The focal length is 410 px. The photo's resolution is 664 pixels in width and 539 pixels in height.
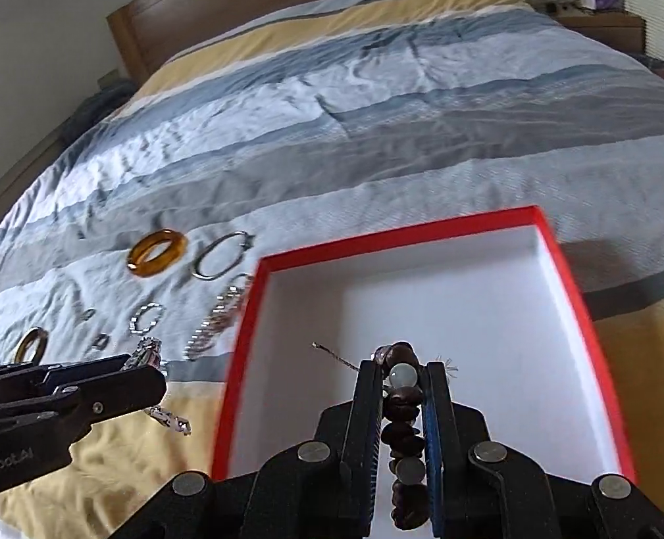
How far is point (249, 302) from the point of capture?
277mm

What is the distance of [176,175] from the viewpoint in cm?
62.9

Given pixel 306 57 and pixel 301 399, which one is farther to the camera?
pixel 306 57

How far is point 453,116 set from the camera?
463mm

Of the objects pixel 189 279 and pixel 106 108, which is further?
pixel 106 108

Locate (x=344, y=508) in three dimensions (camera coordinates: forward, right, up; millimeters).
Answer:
(67, 1, -44)

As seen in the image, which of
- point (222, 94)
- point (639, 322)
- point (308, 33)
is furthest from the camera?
point (308, 33)

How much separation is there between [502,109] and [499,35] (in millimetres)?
457

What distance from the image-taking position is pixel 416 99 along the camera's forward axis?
54.1cm

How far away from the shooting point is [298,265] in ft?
0.989

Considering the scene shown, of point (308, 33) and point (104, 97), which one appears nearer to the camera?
point (308, 33)

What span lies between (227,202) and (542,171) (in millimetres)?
354

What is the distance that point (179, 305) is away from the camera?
0.366 metres

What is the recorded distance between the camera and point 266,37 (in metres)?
1.251

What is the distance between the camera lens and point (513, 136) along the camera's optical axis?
38.0 cm

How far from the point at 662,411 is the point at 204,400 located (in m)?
0.291

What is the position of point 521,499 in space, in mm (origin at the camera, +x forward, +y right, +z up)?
(58, 32, -41)

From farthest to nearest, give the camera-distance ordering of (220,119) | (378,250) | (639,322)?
(220,119) → (378,250) → (639,322)

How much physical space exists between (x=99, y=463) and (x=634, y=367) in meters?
0.381

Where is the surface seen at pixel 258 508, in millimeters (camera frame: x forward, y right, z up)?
(62, -14, -42)

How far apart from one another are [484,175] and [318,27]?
114.7 centimetres

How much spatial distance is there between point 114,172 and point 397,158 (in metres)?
0.693

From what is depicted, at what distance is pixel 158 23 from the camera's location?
1.573m
